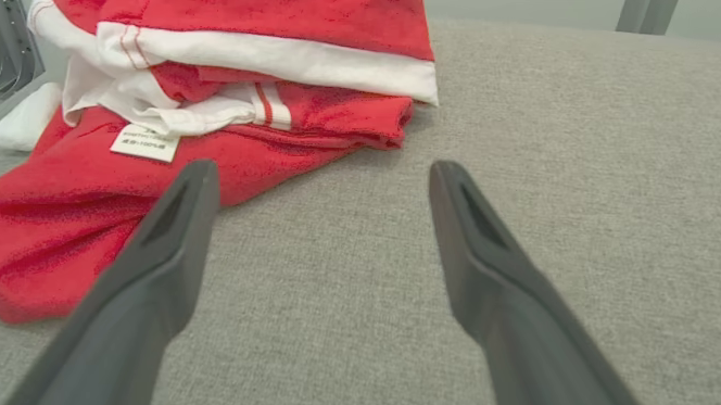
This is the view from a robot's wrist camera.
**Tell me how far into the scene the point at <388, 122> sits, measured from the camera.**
Measured from the camera, the point at <388, 122> is 26.2 cm away.

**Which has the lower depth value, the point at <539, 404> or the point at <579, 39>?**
Of the two, the point at <539, 404> and the point at <579, 39>, the one nearest the camera is the point at <539, 404>.

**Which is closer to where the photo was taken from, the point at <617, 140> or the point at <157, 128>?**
Of the point at <157, 128> and the point at <617, 140>, the one nearer the lens is the point at <157, 128>.

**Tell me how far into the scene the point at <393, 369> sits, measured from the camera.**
Looking through the camera, the point at <393, 369> is about 20.1 cm away.

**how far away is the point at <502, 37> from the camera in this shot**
The point at <502, 37> lies at roughly 41.7 cm from the camera.

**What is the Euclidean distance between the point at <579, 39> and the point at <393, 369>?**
The actual distance between the point at <579, 39> and the point at <393, 369> is close to 32.9 cm.

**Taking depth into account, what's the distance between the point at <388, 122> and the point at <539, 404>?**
As the crow flies, the point at <388, 122> to the point at <539, 404> is 20.5 cm.

